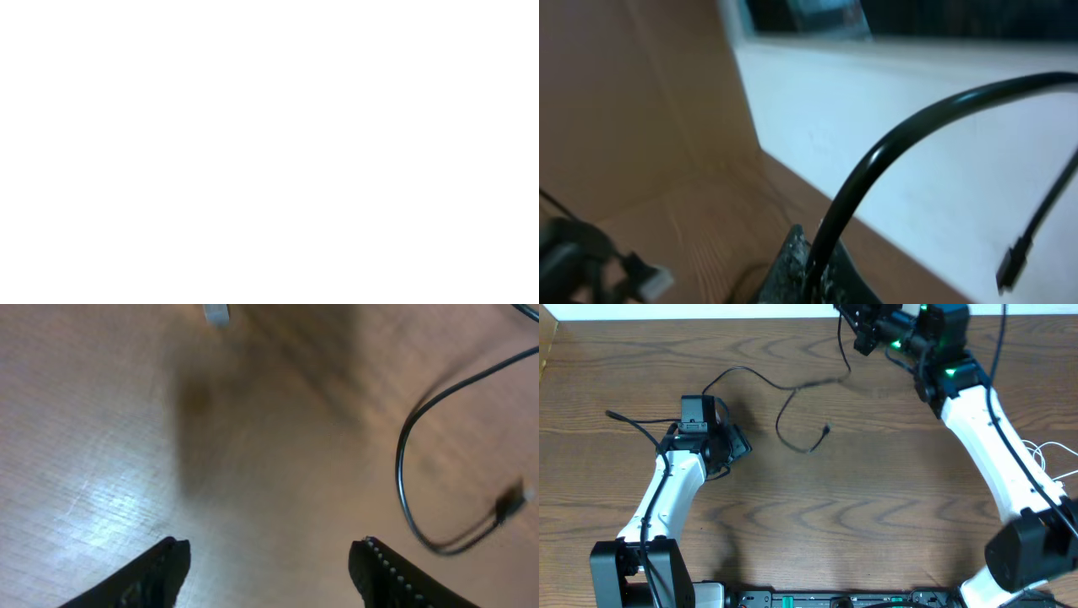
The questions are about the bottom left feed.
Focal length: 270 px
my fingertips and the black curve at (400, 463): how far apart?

Estimated at 5.5 inches.

